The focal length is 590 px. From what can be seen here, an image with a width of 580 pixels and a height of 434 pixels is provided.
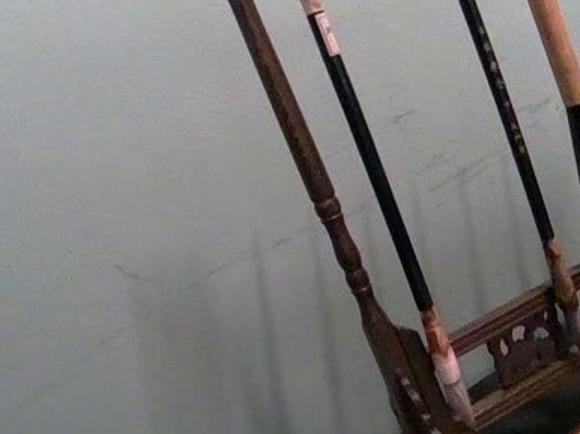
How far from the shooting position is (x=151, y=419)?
379mm

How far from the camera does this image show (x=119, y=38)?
35.0 centimetres

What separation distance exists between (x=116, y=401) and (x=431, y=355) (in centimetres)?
22.3

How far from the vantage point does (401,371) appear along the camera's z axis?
22.7cm

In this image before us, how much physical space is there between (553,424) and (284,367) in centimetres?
18.4

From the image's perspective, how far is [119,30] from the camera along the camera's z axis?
350 mm

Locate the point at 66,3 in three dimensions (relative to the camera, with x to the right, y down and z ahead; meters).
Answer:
(-0.125, -0.119, 0.340)

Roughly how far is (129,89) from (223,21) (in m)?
0.070

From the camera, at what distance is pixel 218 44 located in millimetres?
368

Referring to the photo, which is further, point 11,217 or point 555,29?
point 11,217

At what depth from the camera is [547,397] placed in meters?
0.273

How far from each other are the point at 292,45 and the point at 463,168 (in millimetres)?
151

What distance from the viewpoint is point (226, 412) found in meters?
0.390

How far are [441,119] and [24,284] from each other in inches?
11.36

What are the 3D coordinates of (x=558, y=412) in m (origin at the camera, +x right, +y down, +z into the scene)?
(0.124, 0.091, 0.265)

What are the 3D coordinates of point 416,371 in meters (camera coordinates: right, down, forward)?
(0.050, 0.061, 0.231)

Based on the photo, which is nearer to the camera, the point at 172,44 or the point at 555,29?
the point at 555,29

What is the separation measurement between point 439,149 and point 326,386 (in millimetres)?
183

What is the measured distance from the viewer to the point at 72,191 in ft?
1.161

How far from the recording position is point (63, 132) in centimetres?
34.9
